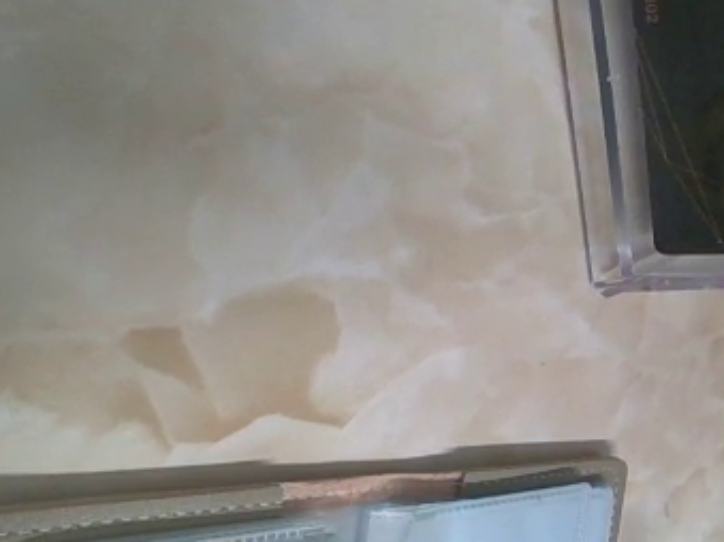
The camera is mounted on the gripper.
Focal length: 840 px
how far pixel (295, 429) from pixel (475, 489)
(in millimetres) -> The distance is about 44 millimeters.
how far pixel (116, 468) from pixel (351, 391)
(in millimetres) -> The distance is about 46 millimeters.
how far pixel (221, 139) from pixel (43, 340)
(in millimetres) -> The distance is about 43 millimeters.
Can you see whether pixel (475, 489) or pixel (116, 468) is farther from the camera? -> It's pixel (475, 489).
